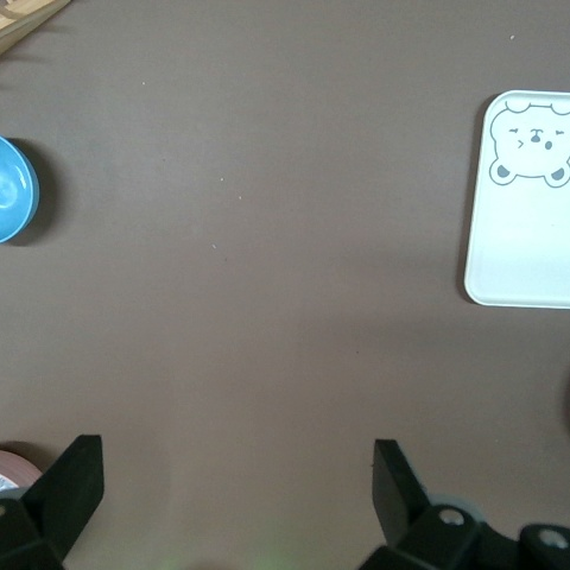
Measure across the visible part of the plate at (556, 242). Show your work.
Actual span ≈ 26.9 cm
Edges: (554, 306), (562, 93)
Apparent span = √((562 − 554)² + (306 − 93)²) = 213 px
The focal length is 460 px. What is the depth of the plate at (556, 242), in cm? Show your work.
Distance = focal length × actual span / apparent span = 460 × 26.9 / 213 = 58.1 cm
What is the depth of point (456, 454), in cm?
65.2
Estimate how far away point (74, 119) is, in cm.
56.8
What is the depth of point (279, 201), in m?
0.59
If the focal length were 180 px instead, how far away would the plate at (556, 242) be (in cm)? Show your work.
Distance = focal length × actual span / apparent span = 180 × 26.9 / 213 = 22.7 cm
